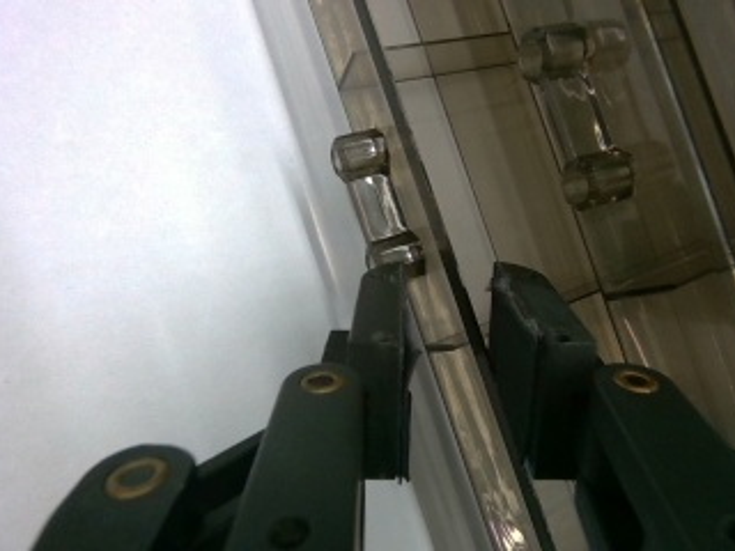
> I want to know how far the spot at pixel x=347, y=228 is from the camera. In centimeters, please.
approx. 12.1cm
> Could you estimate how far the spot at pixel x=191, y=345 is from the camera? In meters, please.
approx. 0.117m
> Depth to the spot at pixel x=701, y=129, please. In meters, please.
approx. 0.074m
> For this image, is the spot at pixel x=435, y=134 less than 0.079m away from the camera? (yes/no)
no
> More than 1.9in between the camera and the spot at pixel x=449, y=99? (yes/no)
yes
